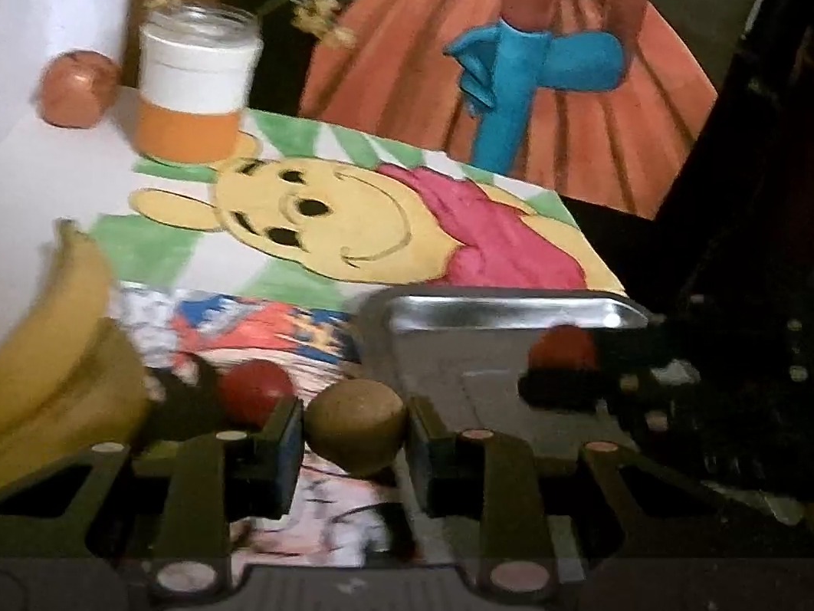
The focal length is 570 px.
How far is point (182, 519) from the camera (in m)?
0.072
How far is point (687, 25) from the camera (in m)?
0.656
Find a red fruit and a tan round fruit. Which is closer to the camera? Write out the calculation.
Red fruit: pixel (252, 387), depth ≈ 22.2 cm
Tan round fruit: pixel (358, 418), depth ≈ 14.2 cm
Comparison: 14.2 < 22.2
Closer to the camera: tan round fruit
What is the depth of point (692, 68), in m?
0.696
